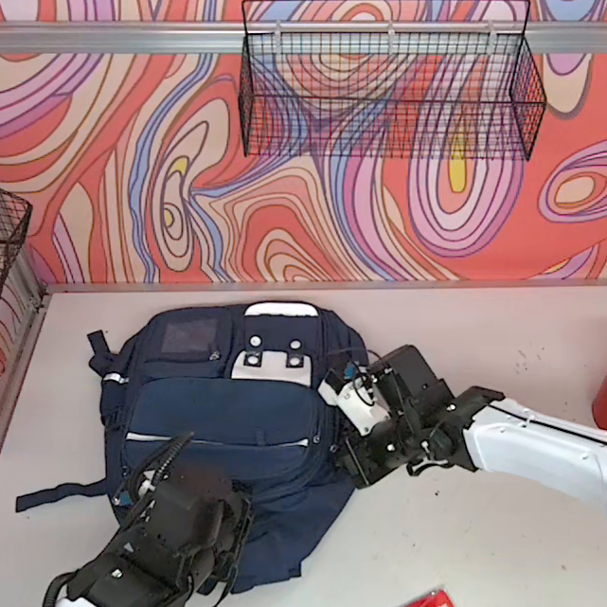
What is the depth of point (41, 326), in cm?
118.2
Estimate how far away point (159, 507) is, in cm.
60.8
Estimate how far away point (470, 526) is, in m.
0.94
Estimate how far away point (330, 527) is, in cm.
91.8
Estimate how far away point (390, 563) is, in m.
0.91
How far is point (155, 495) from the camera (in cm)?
61.0
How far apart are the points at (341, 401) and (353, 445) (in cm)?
6.3
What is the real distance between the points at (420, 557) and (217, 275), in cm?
63.4
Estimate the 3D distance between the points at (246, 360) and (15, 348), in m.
0.48
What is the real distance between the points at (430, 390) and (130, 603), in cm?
37.2
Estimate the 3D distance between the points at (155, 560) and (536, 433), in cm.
35.9
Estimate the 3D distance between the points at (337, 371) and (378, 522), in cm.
23.1
